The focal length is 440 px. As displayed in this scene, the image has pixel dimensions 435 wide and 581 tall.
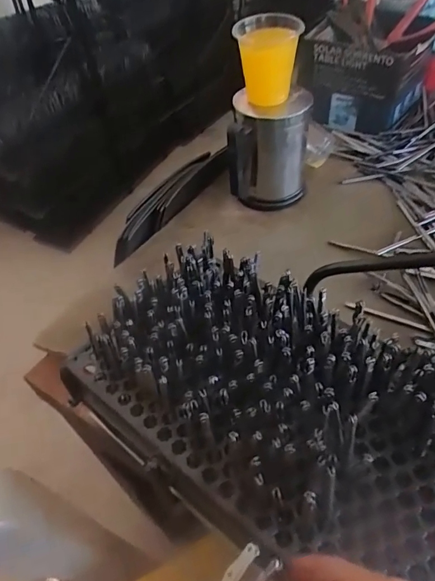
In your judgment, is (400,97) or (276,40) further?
(400,97)

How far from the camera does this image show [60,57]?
1.015 meters

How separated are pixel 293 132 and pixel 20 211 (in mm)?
996

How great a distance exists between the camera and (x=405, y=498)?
0.219m

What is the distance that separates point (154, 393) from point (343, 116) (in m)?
0.452

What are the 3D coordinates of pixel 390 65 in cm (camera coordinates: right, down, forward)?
(19.1, -24.7, 48.5)

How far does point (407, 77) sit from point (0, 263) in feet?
3.620

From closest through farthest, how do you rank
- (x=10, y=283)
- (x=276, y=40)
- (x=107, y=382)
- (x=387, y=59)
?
(x=107, y=382)
(x=276, y=40)
(x=387, y=59)
(x=10, y=283)

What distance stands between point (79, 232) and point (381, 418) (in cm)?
119.1

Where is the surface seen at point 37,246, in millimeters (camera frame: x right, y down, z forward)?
(-512, -125, 1250)

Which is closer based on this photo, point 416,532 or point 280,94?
point 416,532

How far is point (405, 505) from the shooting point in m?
0.217

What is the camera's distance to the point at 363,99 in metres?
0.531

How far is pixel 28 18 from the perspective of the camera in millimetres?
1038

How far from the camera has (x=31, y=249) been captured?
1.250m

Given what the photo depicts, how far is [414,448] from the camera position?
0.231 meters

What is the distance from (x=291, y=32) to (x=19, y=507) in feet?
1.360

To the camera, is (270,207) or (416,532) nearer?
(416,532)

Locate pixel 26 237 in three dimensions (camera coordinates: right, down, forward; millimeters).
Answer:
(-547, -151, 1261)

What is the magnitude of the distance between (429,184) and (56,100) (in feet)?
3.111

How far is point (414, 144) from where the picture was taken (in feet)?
1.723

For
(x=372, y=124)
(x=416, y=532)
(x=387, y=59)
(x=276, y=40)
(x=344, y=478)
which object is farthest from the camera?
(x=372, y=124)

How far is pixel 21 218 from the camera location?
4.013ft
